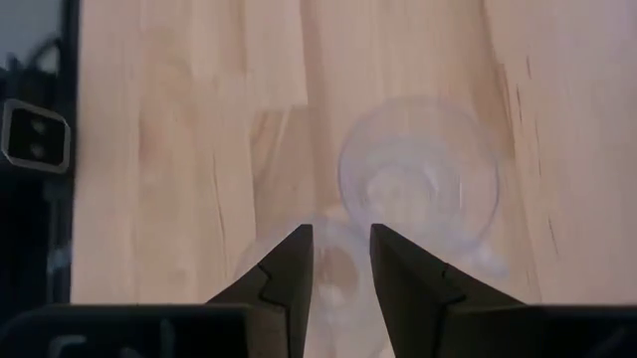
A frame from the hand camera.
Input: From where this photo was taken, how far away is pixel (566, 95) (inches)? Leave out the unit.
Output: 8.8
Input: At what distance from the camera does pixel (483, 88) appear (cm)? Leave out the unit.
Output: 23.1
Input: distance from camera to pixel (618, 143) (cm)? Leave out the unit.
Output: 21.4
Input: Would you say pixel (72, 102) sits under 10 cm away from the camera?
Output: No.
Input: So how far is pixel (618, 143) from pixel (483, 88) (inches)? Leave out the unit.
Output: 3.7
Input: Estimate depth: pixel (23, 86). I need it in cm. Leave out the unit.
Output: 24.4
